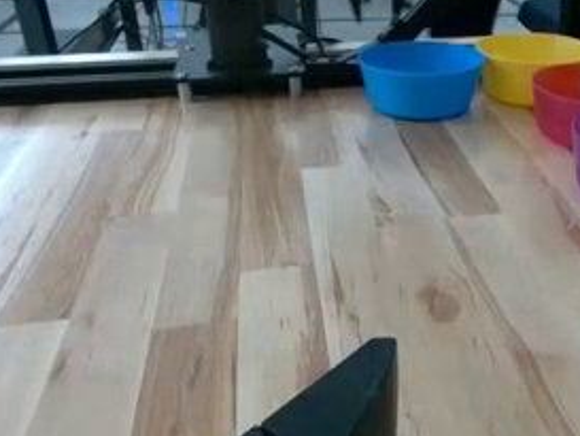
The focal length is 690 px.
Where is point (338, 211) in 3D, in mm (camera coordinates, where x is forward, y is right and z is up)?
(486, 36, 4)

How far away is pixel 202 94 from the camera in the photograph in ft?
2.46

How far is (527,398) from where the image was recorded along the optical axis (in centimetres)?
30.0

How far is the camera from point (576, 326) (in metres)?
0.34

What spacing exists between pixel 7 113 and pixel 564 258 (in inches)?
22.09

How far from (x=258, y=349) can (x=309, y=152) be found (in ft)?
0.86

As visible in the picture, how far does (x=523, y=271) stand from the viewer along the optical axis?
0.40m

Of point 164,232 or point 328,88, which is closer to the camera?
point 164,232

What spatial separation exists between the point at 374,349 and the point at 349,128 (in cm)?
54.7

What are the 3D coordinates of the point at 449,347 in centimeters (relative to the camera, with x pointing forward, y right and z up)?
(33.9, 8.1, -6.6)

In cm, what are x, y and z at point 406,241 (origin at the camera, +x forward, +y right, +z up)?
(44.0, 7.6, -1.5)

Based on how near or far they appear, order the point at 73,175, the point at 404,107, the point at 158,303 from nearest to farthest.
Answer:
the point at 158,303
the point at 73,175
the point at 404,107

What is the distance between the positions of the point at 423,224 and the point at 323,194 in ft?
0.28

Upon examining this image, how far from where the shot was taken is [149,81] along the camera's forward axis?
2.472 ft

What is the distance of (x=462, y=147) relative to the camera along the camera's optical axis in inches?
22.62

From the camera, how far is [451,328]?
0.35 m

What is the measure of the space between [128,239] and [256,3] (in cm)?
32.5

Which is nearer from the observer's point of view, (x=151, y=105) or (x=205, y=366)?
(x=205, y=366)

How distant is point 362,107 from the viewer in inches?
27.18

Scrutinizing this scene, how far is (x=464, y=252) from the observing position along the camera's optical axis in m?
0.42

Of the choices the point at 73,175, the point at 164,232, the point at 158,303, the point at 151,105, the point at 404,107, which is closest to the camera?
the point at 158,303

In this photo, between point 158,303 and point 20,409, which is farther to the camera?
point 158,303

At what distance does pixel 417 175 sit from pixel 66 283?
25.7cm
